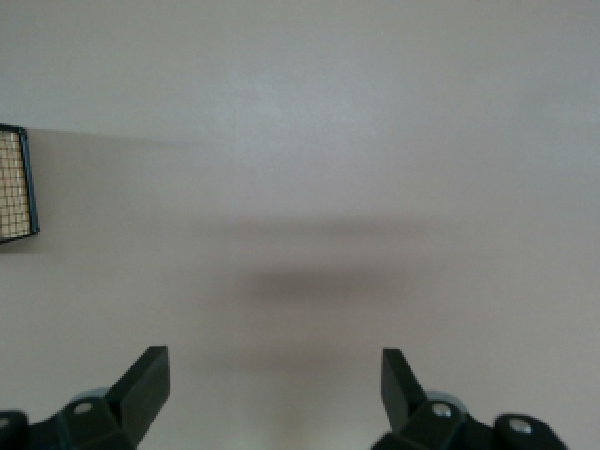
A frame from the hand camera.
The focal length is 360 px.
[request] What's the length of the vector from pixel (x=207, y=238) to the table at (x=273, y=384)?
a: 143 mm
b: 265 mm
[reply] b
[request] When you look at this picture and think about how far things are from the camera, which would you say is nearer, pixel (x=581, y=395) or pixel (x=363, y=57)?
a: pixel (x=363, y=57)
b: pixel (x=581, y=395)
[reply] a
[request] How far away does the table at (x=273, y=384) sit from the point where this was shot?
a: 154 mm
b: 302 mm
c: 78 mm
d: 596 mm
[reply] d
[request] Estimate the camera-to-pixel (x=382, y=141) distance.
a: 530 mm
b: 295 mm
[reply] a
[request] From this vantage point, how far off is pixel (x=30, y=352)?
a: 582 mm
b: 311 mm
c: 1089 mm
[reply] a
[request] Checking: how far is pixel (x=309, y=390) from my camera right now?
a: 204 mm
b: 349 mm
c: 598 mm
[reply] c
